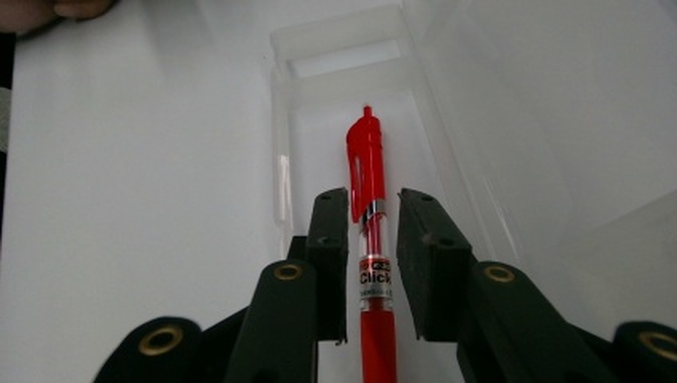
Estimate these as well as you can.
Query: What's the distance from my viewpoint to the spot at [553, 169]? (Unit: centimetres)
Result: 14.6 centimetres
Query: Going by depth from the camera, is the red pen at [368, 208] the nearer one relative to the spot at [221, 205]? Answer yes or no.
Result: yes
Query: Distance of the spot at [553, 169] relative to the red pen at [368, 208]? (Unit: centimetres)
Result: 8.5 centimetres
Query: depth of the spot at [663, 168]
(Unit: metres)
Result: 0.138 metres
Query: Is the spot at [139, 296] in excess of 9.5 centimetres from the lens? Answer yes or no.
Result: yes
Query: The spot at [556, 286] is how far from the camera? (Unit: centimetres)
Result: 12.3 centimetres
